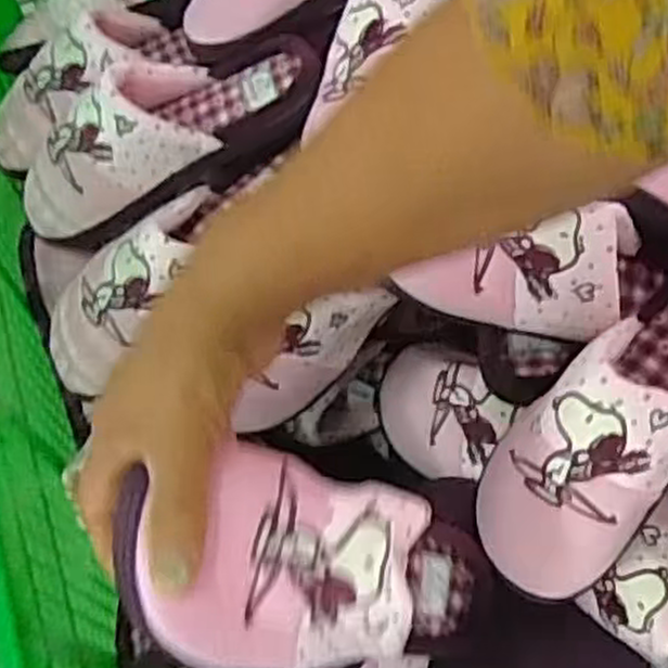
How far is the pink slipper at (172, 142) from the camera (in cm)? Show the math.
Opposite edges: (23, 197), (319, 58)
Physical span across the line of sight ≈ 23.6 cm
Span in pixels = √((319 - 23)² + (197 - 58)²) = 327 px
Focal length ≈ 830 px
Distance from the camera = focal length · physical span / span in pixels = 830 · 23.6 / 327 = 59.9 cm
